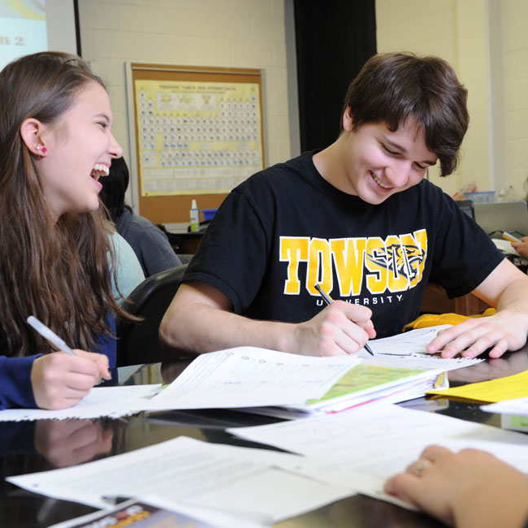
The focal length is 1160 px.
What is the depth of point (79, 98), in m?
1.518
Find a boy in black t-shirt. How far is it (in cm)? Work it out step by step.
Location: (355, 235)
Edges: (163, 336), (465, 128)
Size in pixels = sqrt((465 - 163)**2 + (336 - 128)**2) = 367 px
Real size ~ 51.7 cm
Distance from the camera = focal length * real size / size in pixels = 1160 * 51.7 / 367 = 163.4 cm
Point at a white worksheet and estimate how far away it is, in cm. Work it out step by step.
Location: (196, 480)
Edges: (8, 478), (352, 490)
Size in pixels = sqrt((352 - 8)**2 + (490 - 478)**2) = 344 px
Real size ~ 28.2 cm
Distance from the camera = focal length * real size / size in pixels = 1160 * 28.2 / 344 = 95.1 cm
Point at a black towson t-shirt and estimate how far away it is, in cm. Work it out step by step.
Location: (336, 247)
Edges: (202, 242), (502, 257)
Size in pixels = sqrt((502 - 202)**2 + (257 - 242)**2) = 300 px
Real size ~ 43.0 cm
Distance from the camera = focal length * real size / size in pixels = 1160 * 43.0 / 300 = 166.3 cm
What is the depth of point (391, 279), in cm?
167.5
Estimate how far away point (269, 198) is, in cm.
165.7
